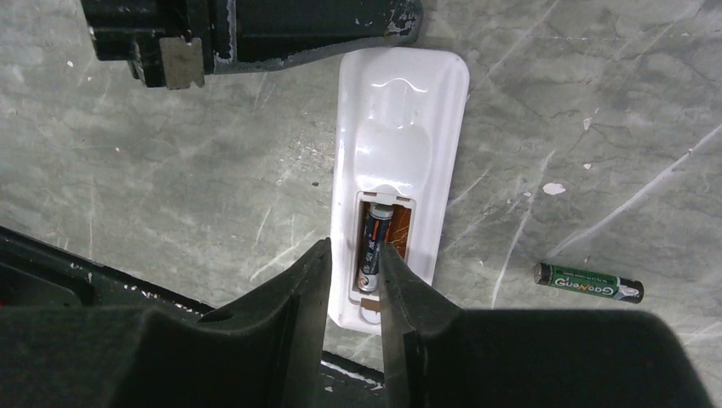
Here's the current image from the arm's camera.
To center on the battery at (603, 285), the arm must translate right.
